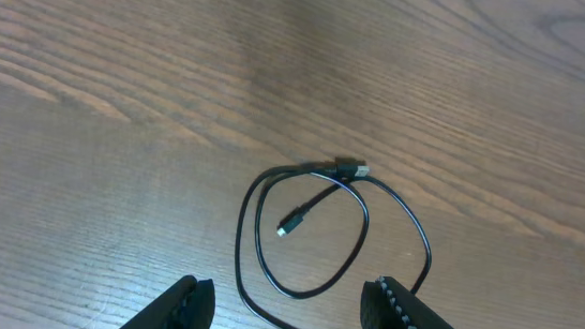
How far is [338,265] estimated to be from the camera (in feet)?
1.102

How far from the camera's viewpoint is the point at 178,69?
0.319 metres

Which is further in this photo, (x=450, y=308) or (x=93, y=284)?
(x=450, y=308)

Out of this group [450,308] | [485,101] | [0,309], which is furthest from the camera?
[485,101]

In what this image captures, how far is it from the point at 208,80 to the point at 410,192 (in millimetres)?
229

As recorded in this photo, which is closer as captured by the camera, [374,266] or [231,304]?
[231,304]

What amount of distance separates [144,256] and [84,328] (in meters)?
0.075

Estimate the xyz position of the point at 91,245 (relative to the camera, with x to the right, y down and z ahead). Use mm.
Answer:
(-171, 69, 291)

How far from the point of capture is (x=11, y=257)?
0.277 meters

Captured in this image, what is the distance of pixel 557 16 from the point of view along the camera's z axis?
42.0cm

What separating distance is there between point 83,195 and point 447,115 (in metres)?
0.364

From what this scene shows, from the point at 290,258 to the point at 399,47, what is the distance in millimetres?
245

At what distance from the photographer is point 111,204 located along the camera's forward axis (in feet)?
0.975

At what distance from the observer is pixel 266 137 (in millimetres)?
331

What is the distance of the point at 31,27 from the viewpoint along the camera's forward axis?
0.971 feet

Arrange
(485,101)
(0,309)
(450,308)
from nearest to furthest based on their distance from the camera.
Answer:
1. (0,309)
2. (450,308)
3. (485,101)

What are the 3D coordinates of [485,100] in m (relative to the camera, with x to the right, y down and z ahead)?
(0.215, -0.071, 0.388)

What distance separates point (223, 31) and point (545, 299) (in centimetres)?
44.7

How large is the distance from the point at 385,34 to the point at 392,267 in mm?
240

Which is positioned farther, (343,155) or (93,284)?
(343,155)

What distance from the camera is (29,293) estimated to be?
10.95 inches

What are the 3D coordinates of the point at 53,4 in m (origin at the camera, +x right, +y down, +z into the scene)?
(-0.208, -0.139, 0.301)

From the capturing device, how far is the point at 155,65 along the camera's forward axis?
1.035 ft
